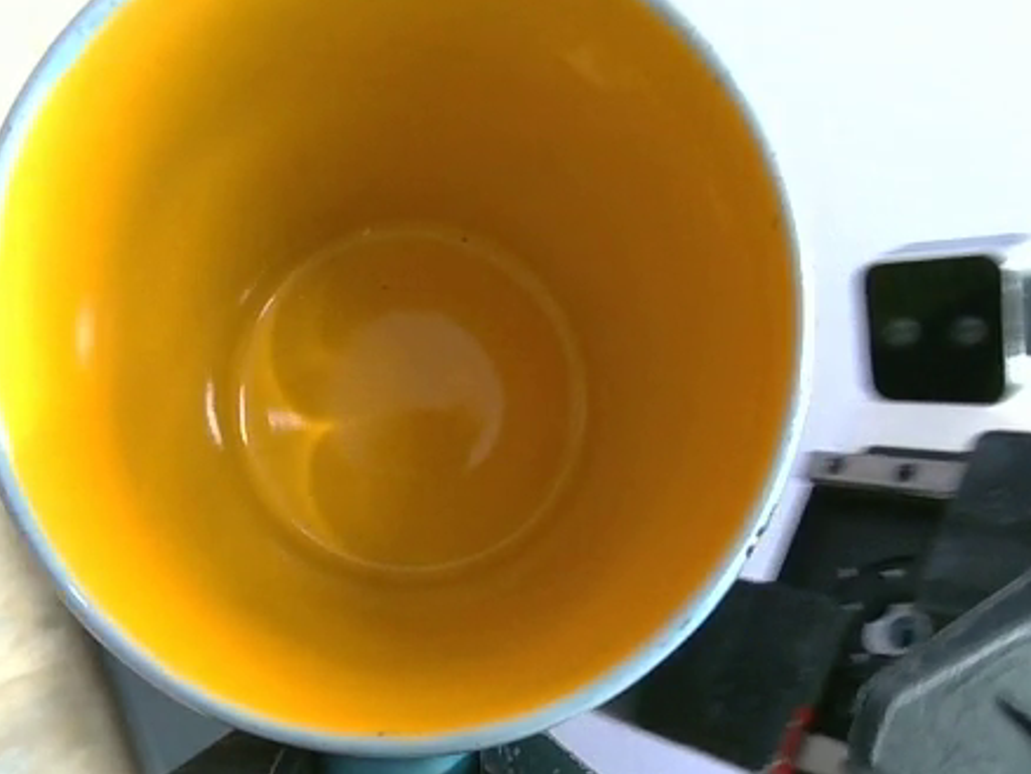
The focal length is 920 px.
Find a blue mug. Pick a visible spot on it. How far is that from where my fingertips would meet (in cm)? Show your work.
Where the fingertips would meet: pixel (406, 674), depth ~ 14.8 cm
Blue mug: pixel (382, 292), depth ~ 15.1 cm
Ahead = object depth - fingertip depth = 15.1 - 14.8 = 0.3 cm
Right of the fingertips ~ -0.4 cm
Down from the fingertips ~ -6.2 cm
Total distance = sqrt(ahead**2 + right**2 + down**2) = sqrt(0.3**2 + (-0.4)**2 + (-6.2)**2) = 6.2 cm
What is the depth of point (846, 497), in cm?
25.6
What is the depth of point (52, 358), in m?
0.099
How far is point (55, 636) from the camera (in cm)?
39.1
